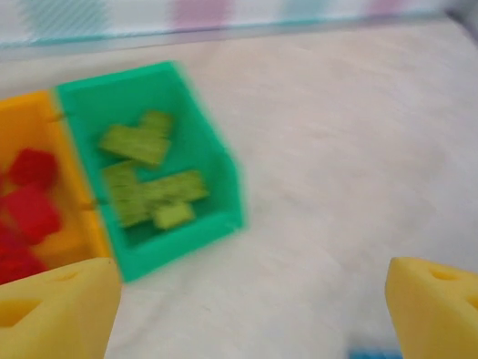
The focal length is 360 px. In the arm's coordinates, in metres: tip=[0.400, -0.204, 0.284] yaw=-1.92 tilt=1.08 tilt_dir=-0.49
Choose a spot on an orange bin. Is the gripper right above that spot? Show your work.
Orange bin: pixel (1, 126)
Spot straight below the gripper: (176, 354)
Gap right in the image ≈ -0.175 m
Gap up in the image ≈ 0.167 m
Image right, in the arm's axes = (cos(yaw), sin(yaw)) = (cos(-1.92), sin(-1.92)) = (-0.342, -0.940)
Image up, in the arm's axes = (-sin(yaw), cos(yaw)) = (0.940, -0.342)
Move = gap right × image right + gap up × image up = -0.175 × (-0.342, -0.940) + 0.167 × (0.940, -0.342) = (0.217, 0.107) m
Target = tip + move = (0.400, -0.204) + (0.217, 0.107) = (0.617, -0.097) m
Distance to move = √(0.217² + 0.107²) = 0.242 m
Lined up (within 0.02 m)? 0.242 ≥ 0.02, so no
